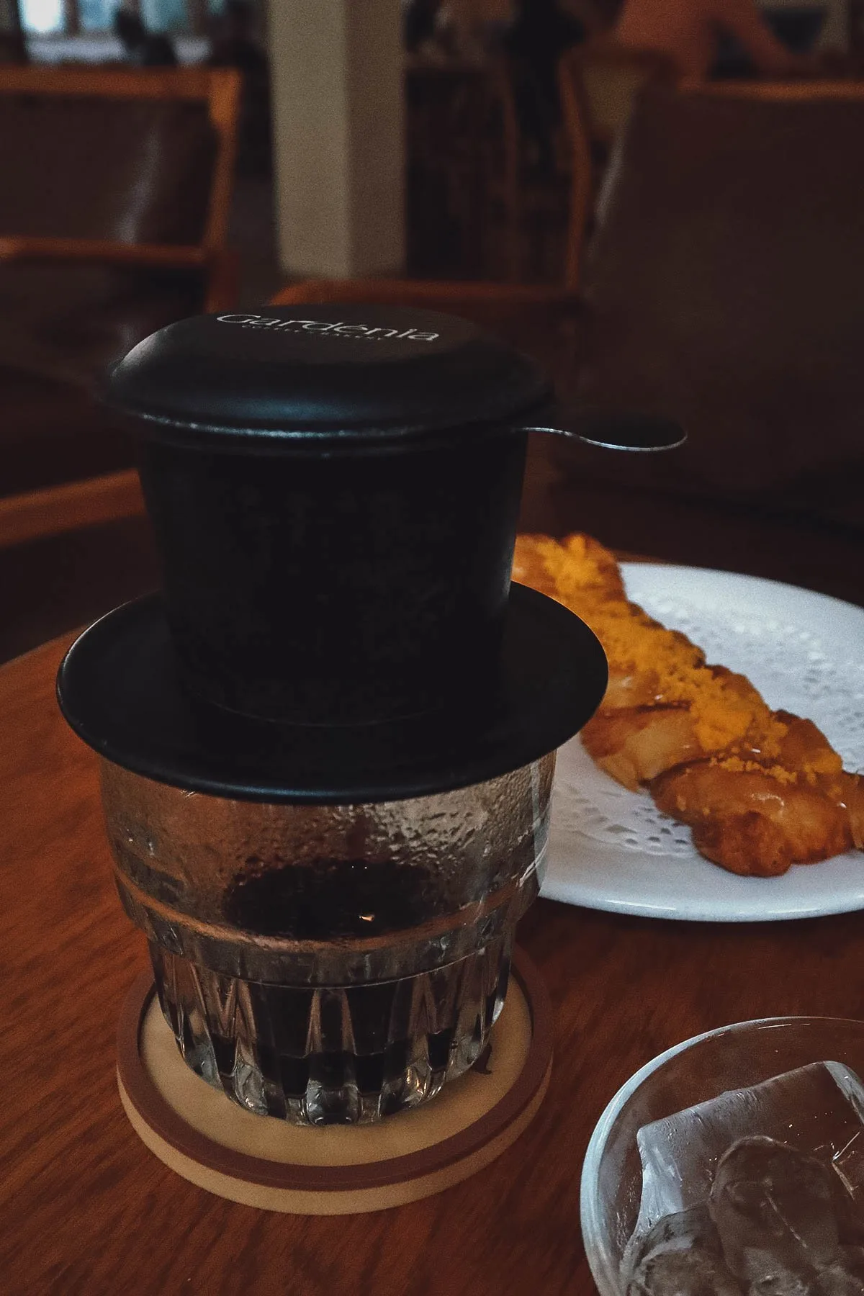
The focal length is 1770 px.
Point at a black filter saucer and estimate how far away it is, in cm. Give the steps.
Position in the image: (329, 759)
Edge pixels: (69, 721), (593, 709)
Apparent size = sqrt((593 - 69)^2 + (721 - 709)^2) = 524 px
True size: about 9.3 cm
Depth = focal length * true size / apparent size = 1770 * 9.3 / 524 = 31.4 cm
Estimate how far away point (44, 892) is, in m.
0.428
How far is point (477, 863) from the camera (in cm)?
33.9
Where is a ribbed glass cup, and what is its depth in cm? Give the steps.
Position in the image: (330, 936)
Edge pixels: (147, 936), (513, 932)
Apparent size = sqrt((513 - 147)^2 + (936 - 932)^2) = 366 px
True size: about 7.0 cm
Depth = focal length * true size / apparent size = 1770 * 7.0 / 366 = 33.9 cm
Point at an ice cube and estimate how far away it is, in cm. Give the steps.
Position in the image: (773, 1211)
Edge pixels: (749, 1138), (802, 1276)
Apparent size = sqrt((802 - 749)^2 + (1276 - 1138)^2) = 148 px
True size: about 2.7 cm
Depth = focal length * true size / apparent size = 1770 * 2.7 / 148 = 32.3 cm
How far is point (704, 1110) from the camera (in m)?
0.339
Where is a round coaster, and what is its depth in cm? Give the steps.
Position in the image: (335, 1148)
Edge pixels: (136, 1129), (541, 1101)
Apparent size = sqrt((541 - 136)^2 + (1129 - 1101)^2) = 406 px
True size: about 8.1 cm
Depth = focal length * true size / apparent size = 1770 * 8.1 / 406 = 35.3 cm
